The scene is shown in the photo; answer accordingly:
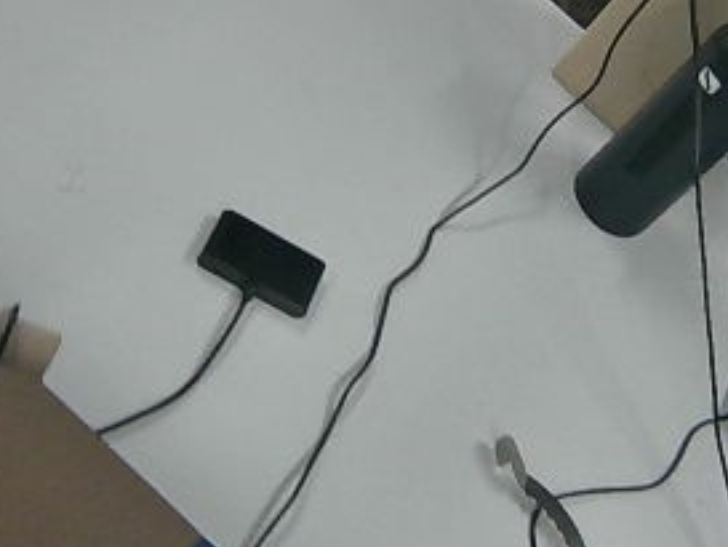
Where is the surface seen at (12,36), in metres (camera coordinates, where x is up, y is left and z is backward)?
(0.133, 0.196, -0.694)

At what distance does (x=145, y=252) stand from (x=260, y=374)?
0.087 metres

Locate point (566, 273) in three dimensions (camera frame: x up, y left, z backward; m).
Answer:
(0.000, -0.138, -0.840)

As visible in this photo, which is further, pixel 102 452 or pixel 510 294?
pixel 510 294

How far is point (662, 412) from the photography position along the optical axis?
31.74 inches

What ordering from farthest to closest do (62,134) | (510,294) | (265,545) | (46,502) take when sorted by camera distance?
(510,294)
(62,134)
(265,545)
(46,502)

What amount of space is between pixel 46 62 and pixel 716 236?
49.9cm

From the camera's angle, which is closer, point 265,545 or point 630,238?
point 265,545

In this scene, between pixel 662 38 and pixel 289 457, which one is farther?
pixel 662 38

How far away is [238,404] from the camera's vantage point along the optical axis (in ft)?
2.015

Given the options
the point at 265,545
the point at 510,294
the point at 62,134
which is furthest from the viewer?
the point at 510,294

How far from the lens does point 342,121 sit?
2.636 ft

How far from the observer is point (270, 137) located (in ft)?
2.513

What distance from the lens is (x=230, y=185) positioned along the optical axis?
28.46 inches

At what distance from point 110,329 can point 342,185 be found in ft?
0.772

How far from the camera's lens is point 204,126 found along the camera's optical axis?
74.2cm

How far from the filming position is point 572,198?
0.867 metres

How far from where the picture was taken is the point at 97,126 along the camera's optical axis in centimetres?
68.8

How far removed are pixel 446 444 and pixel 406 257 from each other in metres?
0.126

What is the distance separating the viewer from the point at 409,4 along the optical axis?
0.885m

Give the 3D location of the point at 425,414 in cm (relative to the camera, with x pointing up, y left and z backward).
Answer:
(-8.0, -3.5, -71.1)

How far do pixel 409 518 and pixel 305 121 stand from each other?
26.7cm

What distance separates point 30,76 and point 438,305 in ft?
0.902
